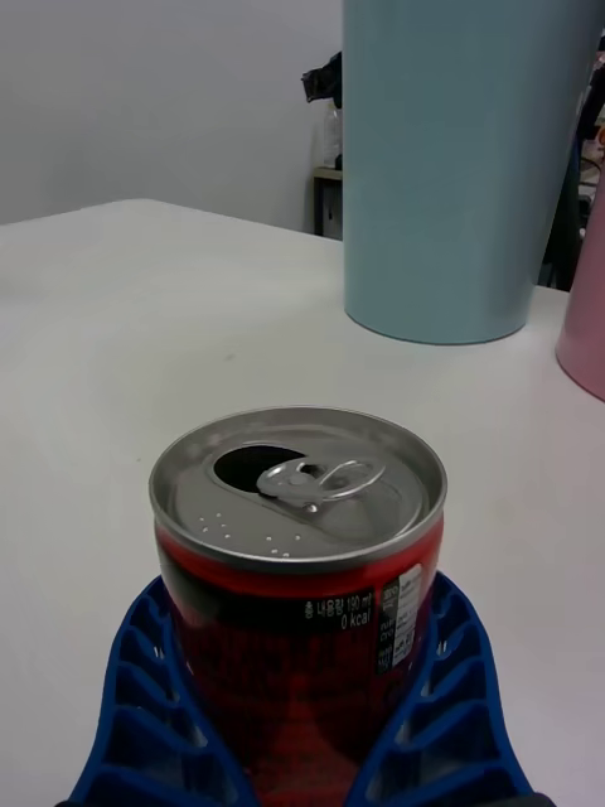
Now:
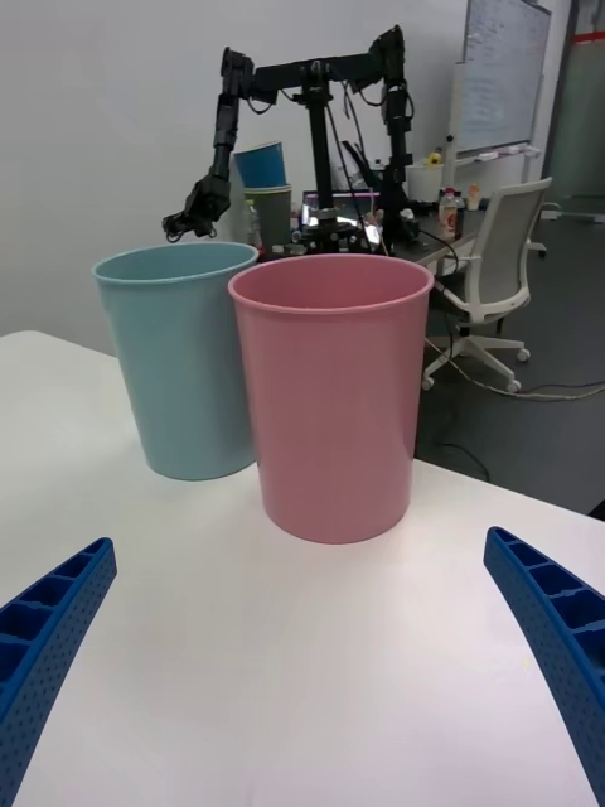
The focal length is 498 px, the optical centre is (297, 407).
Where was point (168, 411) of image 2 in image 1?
[434, 218]
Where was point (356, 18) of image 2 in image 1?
out of view
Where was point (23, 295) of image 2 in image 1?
[118, 187]
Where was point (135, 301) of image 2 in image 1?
out of view
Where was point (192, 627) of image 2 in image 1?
[567, 551]
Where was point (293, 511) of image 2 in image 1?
out of view
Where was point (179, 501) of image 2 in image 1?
[430, 367]
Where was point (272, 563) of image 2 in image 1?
out of view
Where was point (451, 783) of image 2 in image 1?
out of view
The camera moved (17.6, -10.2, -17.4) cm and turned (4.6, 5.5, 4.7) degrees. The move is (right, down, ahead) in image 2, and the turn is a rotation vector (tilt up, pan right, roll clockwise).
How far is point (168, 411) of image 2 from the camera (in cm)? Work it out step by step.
Match in image 1: (434, 218)
Lens distortion: small
Corrected for the turn = (434, 218) rotated by (-4.6, -5.5, -4.7) degrees = (367, 258)
Parallax in x = 367 − 168 = 199 px
Pixels from centre = 367 − 297 = 70 px
Depth = (focal length × move right − pixels from centre × move ahead) / parallax = (498 × 17.6 − 70 × (-17.4)) / 199 = (8764.8 − (-1218)) / 199 = 9982.8 / 199 = 50.2 cm
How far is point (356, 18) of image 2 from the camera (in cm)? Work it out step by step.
Match in image 1: out of view, so can't triangulate
Depth ≈ 241.2 cm
